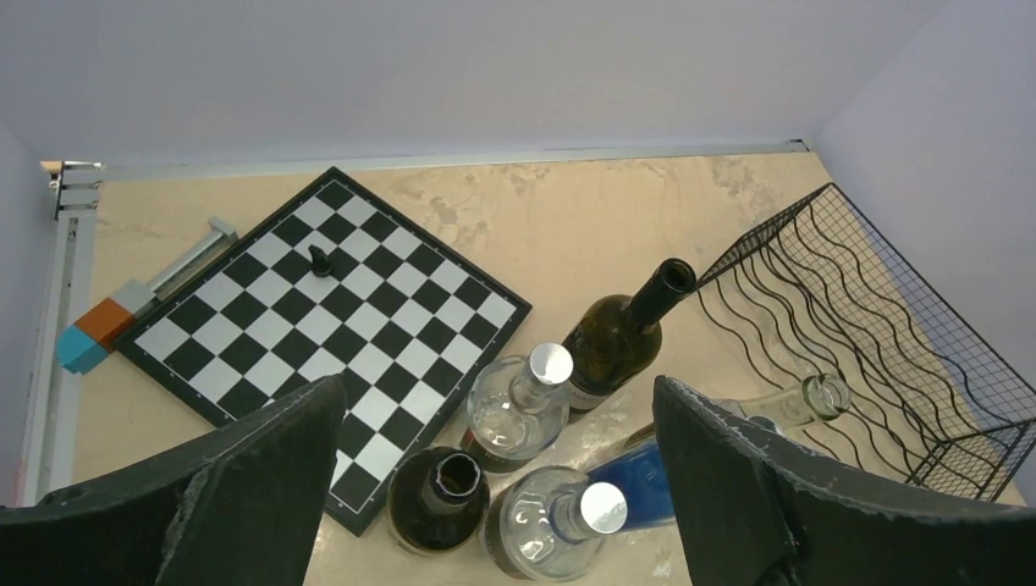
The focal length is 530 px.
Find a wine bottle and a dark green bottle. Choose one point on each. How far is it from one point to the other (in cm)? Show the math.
Wine bottle: at (436, 488), depth ≈ 28.0 cm
Dark green bottle: at (613, 342), depth ≈ 44.4 cm
Difference in the image plane ≈ 13.8 cm
Depth difference = 44.4 - 28.0 = 16.4 cm
Distance = √(difference in the image plane² + depth difference²) = √(13.8² + 16.4²) = 21.4 cm
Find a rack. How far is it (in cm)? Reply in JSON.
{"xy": [825, 304], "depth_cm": 79.4}
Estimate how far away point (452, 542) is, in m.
0.364
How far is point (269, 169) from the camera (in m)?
0.676
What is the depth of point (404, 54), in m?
0.606
